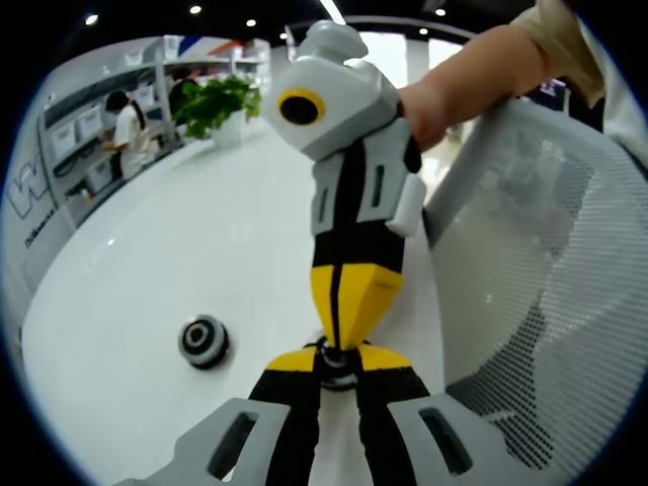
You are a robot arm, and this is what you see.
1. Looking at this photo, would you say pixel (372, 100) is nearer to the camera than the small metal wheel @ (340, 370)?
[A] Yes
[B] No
[A] Yes
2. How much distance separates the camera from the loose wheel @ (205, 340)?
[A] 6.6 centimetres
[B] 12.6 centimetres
[B] 12.6 centimetres
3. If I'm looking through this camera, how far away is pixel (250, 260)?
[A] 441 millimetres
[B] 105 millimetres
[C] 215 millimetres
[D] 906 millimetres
[C] 215 millimetres
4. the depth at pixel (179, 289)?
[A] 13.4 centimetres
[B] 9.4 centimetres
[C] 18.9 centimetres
[C] 18.9 centimetres
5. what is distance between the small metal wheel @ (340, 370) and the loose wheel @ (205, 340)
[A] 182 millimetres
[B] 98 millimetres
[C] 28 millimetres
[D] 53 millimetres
[B] 98 millimetres
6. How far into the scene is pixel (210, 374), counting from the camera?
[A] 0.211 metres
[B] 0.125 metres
[B] 0.125 metres
